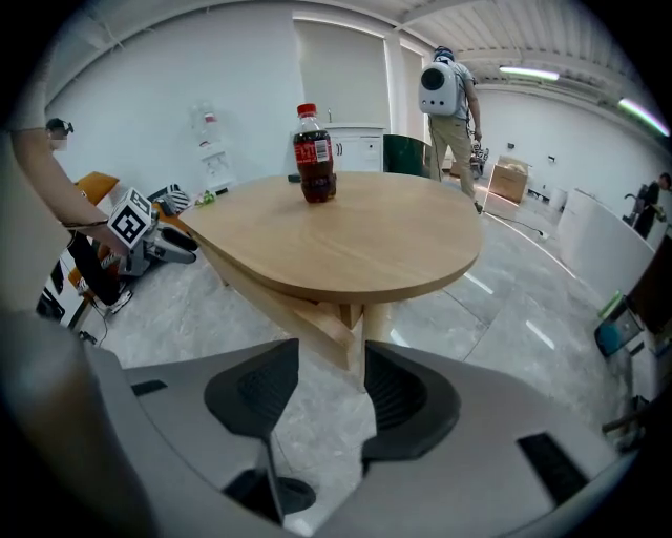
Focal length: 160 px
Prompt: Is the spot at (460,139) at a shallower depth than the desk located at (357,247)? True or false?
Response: false

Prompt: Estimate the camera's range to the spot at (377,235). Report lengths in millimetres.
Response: The distance between the lens and the spot at (377,235) is 162 millimetres.

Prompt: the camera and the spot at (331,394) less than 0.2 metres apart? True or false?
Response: false

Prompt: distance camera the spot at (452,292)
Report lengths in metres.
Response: The spot at (452,292) appears at a camera distance of 0.611 metres.

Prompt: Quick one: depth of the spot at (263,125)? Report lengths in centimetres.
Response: In this image, the depth of the spot at (263,125) is roughly 130.9 centimetres.

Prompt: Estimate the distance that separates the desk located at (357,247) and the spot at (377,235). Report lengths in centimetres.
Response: The straight-line distance between the desk located at (357,247) and the spot at (377,235) is 3.0 centimetres.

